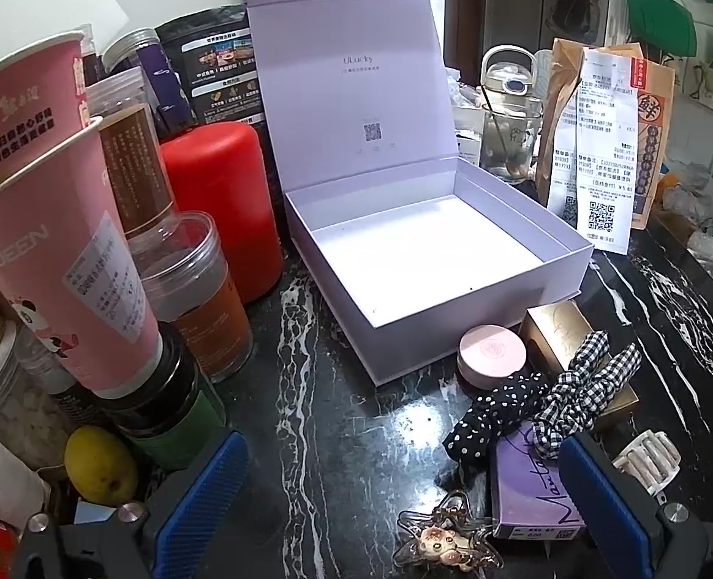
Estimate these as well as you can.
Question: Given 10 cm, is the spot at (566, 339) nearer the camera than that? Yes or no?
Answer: no

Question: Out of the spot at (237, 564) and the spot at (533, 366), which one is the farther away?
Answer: the spot at (533, 366)

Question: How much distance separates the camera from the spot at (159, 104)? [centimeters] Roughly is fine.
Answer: ~27 cm

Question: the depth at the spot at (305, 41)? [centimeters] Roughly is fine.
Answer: ~34 cm

